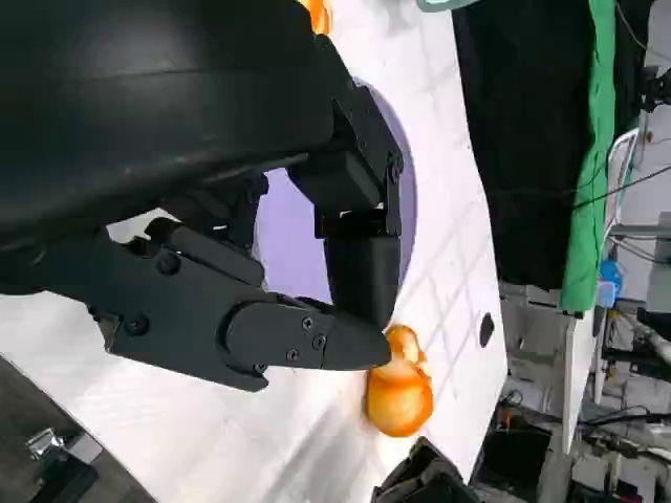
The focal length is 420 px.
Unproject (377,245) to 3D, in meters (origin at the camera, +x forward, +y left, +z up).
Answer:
(0.118, -0.010, 0.002)

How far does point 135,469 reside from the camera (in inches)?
8.68

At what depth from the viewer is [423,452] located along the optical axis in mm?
313

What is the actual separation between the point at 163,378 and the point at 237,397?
59 millimetres

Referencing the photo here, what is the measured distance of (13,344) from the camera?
171 mm

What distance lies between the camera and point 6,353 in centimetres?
17.0

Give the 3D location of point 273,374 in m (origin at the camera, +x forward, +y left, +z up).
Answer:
(0.295, 0.049, -0.087)

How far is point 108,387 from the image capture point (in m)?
0.20

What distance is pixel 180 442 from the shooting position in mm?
240

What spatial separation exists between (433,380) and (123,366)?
1.301 ft

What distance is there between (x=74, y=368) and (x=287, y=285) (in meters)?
0.13

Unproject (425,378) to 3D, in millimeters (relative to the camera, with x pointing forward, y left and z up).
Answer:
(390, -79, -119)

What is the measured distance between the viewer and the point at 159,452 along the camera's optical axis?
0.755 ft

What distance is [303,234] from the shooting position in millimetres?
299

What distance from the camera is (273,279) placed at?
0.28 meters

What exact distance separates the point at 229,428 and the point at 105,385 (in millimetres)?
92
